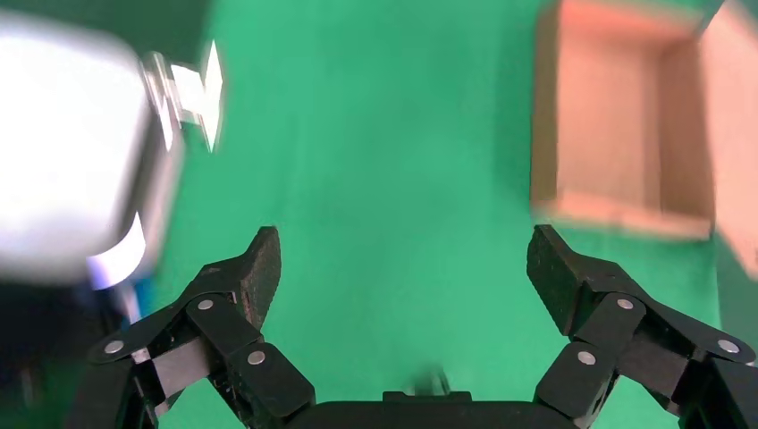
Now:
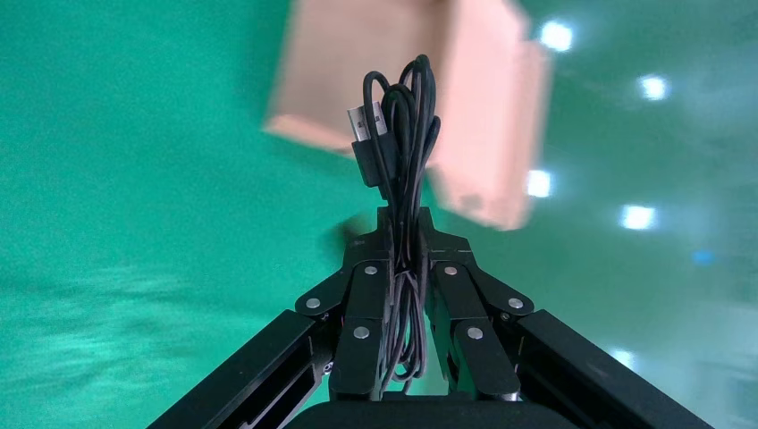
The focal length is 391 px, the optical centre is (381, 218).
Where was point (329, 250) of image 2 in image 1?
hidden
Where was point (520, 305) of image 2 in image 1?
on the gripper
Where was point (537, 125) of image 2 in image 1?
out of view
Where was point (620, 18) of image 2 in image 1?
out of view
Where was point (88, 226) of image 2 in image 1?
[397, 317]
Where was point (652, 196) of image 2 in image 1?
out of view
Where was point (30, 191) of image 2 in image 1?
[352, 289]
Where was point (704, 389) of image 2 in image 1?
out of view
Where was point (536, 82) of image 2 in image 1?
out of view
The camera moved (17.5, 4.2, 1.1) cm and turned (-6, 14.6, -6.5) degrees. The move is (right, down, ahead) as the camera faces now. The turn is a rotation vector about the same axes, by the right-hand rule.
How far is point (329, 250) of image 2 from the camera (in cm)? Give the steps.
Same point in image 1: hidden, so can't triangulate
Depth by eye ≈ 44.2 cm
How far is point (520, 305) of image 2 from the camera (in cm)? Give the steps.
Same point in image 1: it moves with the camera, so can't triangulate
Depth by eye ≈ 9.9 cm
